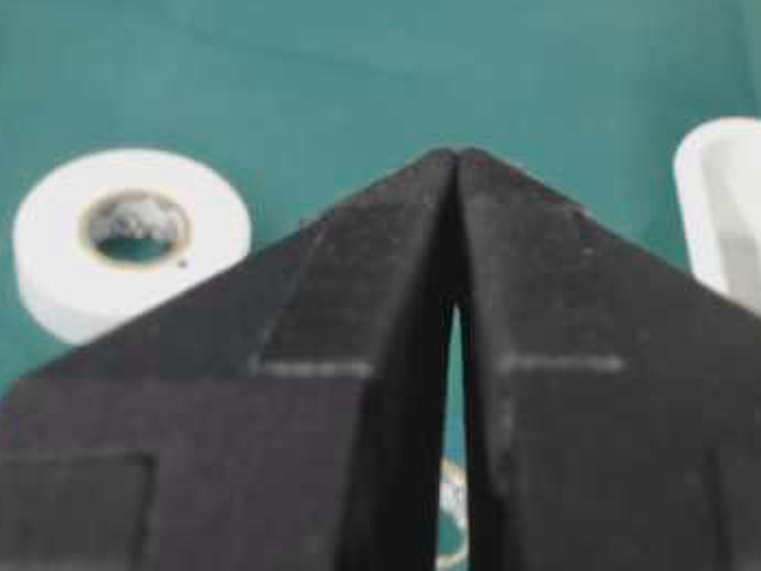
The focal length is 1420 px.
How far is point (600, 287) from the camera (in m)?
0.11
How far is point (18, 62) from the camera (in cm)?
52.9
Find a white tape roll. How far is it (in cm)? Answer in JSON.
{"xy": [121, 230], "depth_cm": 47.1}
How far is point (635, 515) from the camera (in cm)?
7.8
